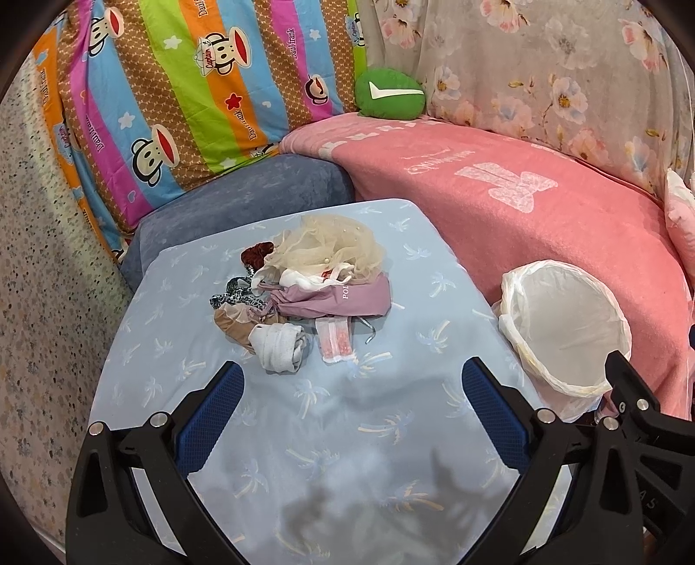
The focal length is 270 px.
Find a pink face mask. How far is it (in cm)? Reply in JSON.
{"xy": [333, 341], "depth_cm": 31.1}
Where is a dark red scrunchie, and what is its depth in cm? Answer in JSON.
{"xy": [256, 256], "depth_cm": 44.9}
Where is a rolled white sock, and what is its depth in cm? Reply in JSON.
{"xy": [280, 348], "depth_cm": 29.2}
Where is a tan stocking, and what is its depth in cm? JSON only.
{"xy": [233, 324], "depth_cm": 32.8}
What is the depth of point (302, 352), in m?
0.31
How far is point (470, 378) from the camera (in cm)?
10.3
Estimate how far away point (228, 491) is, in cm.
19.7
